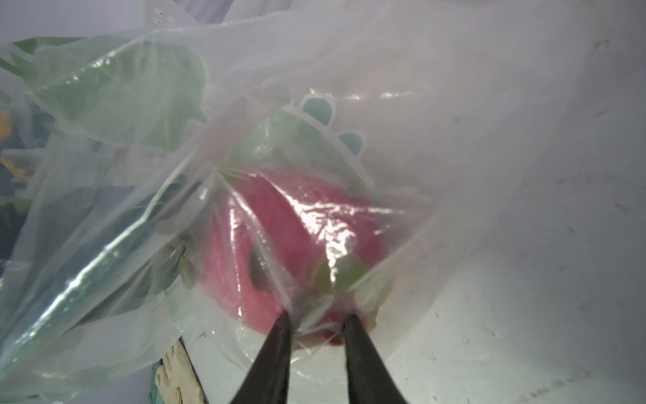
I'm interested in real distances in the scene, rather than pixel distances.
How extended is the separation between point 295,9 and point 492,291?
0.25m

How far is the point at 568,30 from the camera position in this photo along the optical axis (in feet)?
0.30

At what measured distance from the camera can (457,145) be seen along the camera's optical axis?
0.12m

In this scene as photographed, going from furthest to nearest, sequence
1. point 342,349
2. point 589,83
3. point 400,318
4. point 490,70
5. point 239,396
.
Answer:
point 342,349 > point 400,318 > point 490,70 > point 589,83 > point 239,396

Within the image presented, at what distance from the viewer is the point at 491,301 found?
10.8cm

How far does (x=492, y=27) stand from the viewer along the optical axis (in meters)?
0.11

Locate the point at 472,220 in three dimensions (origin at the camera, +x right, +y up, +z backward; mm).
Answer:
(71, -8, -114)

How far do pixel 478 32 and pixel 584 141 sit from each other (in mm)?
64

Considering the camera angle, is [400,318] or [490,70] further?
[400,318]

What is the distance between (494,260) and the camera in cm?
10.8

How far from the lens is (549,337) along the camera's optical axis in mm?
95

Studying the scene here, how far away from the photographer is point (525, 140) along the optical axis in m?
0.10

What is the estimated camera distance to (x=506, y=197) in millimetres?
105

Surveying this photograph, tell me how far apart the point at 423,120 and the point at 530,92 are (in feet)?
0.14

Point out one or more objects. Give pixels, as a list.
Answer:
- zip-top bag (112, 227)

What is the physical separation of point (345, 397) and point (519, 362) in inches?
4.35

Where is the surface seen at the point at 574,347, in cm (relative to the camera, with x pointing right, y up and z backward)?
(9.3, -5.0, -9.1)

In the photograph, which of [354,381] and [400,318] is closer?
[354,381]
